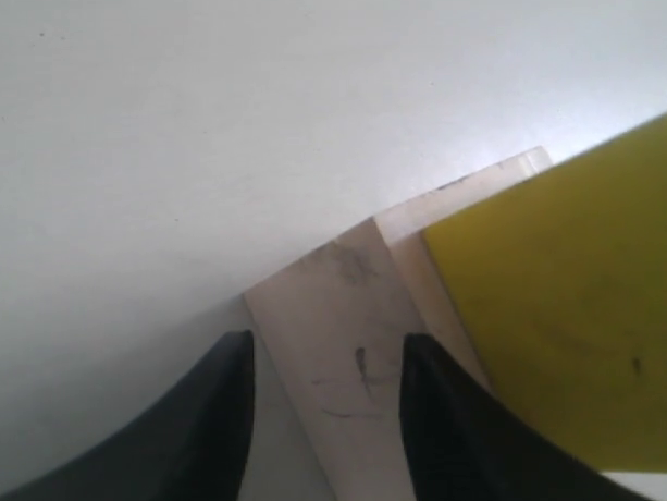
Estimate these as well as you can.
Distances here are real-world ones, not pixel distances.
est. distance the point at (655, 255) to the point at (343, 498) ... 12.6 cm
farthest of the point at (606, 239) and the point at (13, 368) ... The point at (13, 368)
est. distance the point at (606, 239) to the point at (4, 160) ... 15.7 cm
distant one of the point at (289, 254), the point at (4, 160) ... The point at (289, 254)
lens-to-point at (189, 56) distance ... 20.0 cm
